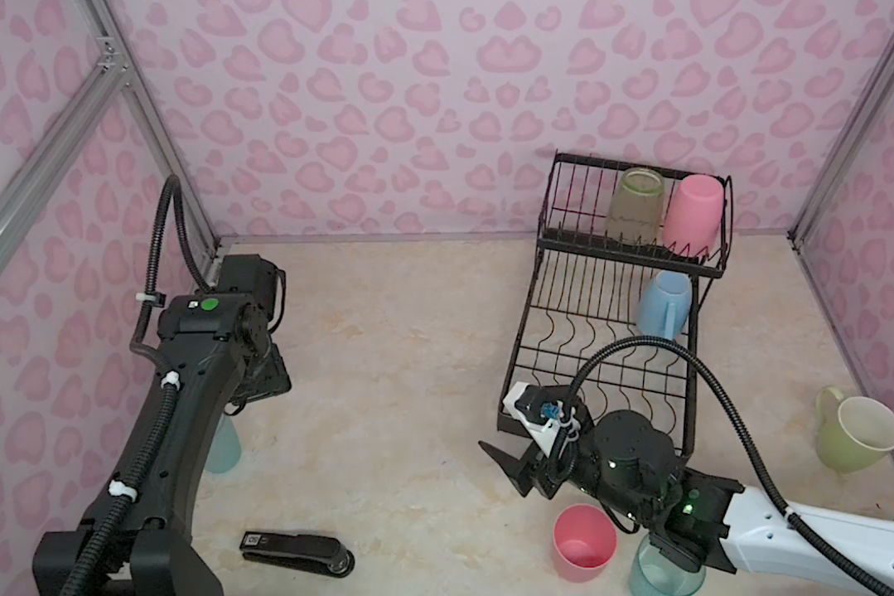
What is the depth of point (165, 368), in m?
0.519
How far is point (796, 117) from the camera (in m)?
1.068
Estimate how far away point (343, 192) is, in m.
1.179
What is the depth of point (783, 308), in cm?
111.9
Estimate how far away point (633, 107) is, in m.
1.059
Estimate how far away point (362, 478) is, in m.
0.920
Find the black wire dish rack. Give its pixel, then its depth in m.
(727, 191), 0.870 m
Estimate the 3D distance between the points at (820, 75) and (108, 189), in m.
1.146
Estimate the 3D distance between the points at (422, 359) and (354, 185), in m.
0.363
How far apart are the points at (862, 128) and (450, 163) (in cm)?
70.2
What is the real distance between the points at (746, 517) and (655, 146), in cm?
72.6
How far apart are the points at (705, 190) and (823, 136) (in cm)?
38.8
